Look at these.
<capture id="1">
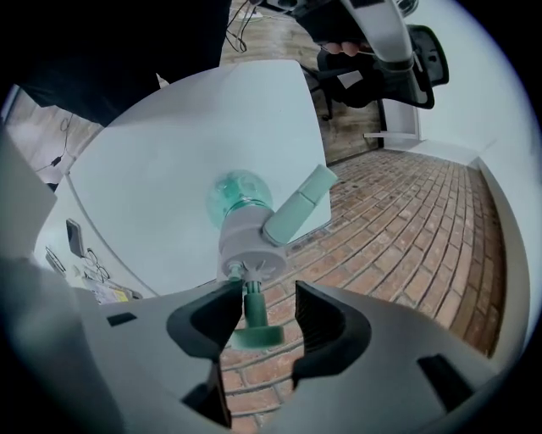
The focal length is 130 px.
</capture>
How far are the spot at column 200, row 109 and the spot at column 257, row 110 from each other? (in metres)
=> Just about 0.144 m.
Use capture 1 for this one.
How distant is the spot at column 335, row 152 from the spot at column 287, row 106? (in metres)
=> The distance is about 1.228 m.
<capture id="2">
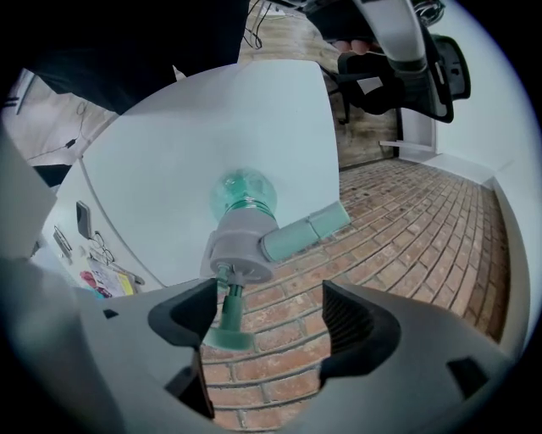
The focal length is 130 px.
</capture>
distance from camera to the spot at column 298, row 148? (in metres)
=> I'd say 0.331 m.
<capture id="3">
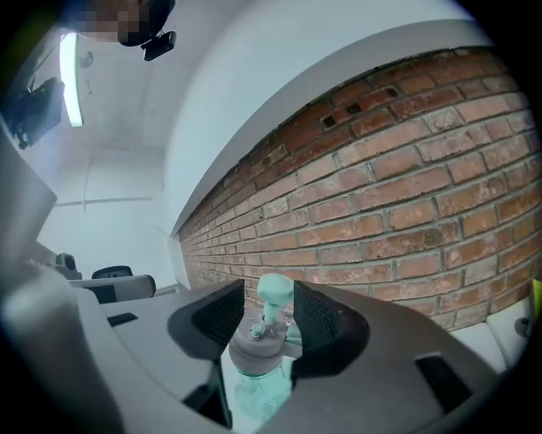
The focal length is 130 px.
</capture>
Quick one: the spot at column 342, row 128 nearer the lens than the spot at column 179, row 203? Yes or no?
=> Yes
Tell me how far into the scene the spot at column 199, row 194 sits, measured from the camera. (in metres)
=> I'd estimate 0.682 m.
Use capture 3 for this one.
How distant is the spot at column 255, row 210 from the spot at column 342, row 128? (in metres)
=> Around 0.398 m.
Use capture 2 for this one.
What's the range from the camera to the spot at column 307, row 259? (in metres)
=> That's 0.411 m.
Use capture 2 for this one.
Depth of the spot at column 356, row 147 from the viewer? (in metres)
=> It's 1.124 m away.
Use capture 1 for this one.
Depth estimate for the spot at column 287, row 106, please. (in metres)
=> That's 0.288 m.
